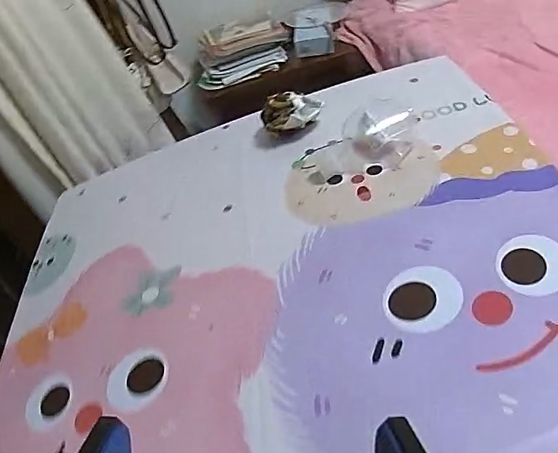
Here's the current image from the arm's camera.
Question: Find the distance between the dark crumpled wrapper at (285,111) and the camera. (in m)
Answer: ~0.623 m

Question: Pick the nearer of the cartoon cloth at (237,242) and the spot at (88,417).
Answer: The spot at (88,417)

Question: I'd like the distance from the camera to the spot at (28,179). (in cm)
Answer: ~88.5 cm

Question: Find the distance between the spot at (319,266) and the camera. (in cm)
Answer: ~45.4 cm

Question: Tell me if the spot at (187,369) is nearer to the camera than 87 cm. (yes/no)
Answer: Yes

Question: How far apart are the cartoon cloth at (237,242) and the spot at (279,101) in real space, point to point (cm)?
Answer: ~21.9 cm

